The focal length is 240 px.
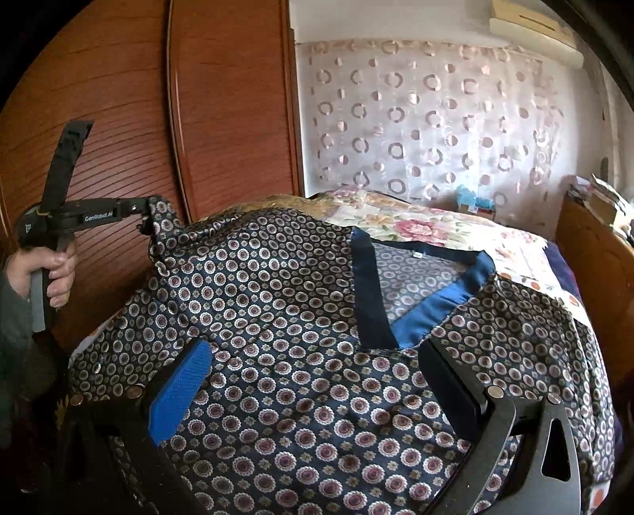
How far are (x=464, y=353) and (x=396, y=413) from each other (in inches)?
3.11

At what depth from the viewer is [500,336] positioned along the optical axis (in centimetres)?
16.9

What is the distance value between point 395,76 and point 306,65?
0.75 m

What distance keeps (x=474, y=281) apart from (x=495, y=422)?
0.22 metres

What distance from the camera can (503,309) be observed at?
0.620ft

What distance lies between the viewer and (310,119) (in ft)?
6.07

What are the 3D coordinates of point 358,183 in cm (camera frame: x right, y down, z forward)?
(35.5, -66.8, 194.8)

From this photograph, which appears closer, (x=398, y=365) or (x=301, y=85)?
(x=398, y=365)

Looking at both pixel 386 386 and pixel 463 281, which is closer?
pixel 386 386

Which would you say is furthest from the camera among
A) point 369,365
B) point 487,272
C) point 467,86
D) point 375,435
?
point 467,86

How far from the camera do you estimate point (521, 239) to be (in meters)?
0.93

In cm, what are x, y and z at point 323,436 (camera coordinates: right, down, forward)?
(0.5, 10.1, 12.3)

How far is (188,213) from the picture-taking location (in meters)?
0.84

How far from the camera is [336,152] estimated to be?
1.90 meters

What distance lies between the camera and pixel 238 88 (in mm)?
888

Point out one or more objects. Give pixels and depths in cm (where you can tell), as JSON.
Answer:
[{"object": "plain blue V-neck band", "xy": [419, 309]}, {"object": "circle-patterned curtain", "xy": [436, 118]}, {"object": "sleeve", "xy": [162, 226]}, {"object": "wooden wardrobe doors", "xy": [230, 118], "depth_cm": 90.5}]

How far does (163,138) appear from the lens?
0.66 meters

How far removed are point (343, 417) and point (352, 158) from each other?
2007 mm
